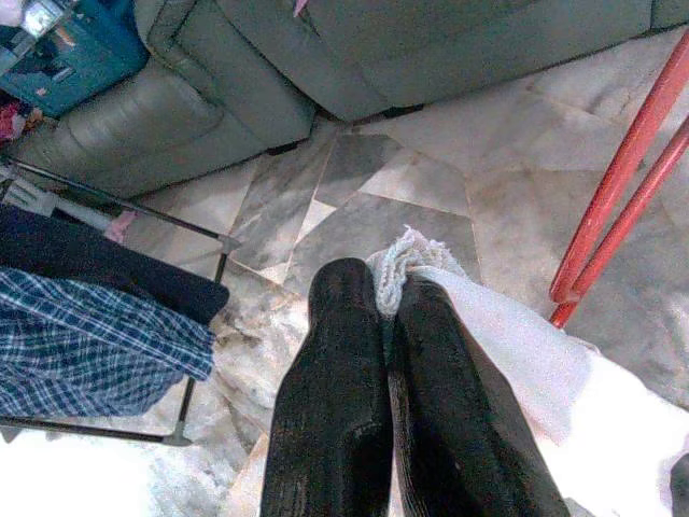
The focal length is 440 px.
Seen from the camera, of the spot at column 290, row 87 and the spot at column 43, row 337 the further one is the spot at column 290, row 87.
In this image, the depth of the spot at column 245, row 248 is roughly 121 cm.
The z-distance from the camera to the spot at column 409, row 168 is 101 cm.
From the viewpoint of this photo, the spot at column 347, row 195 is 109 cm away.
